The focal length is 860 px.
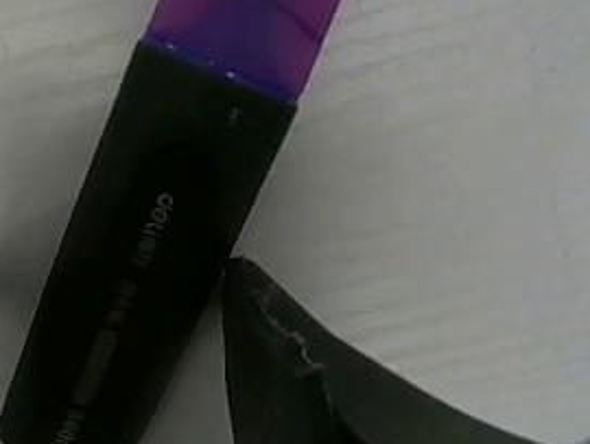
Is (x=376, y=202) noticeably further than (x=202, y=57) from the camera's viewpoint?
Yes

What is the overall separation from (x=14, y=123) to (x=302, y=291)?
2.28 inches

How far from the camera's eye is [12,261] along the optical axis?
145 mm

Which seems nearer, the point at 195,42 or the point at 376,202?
the point at 195,42

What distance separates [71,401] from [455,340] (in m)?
0.068

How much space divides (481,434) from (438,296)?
0.247ft

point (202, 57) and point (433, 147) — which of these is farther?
point (433, 147)

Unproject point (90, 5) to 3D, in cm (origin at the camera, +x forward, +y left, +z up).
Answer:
(13.8, 3.4, 3.6)

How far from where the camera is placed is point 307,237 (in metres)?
0.151

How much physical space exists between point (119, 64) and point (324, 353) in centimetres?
6.5

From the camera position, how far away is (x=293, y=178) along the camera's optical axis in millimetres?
149

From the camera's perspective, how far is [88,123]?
142 mm

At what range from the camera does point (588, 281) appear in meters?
0.159

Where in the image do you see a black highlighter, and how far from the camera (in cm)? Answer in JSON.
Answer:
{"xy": [149, 248], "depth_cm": 13.6}

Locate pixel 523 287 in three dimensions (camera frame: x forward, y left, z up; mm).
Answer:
(158, -39, -11)

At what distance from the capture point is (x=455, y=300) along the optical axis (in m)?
0.157

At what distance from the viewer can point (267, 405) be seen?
10.3 cm

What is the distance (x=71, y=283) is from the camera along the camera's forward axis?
137 mm
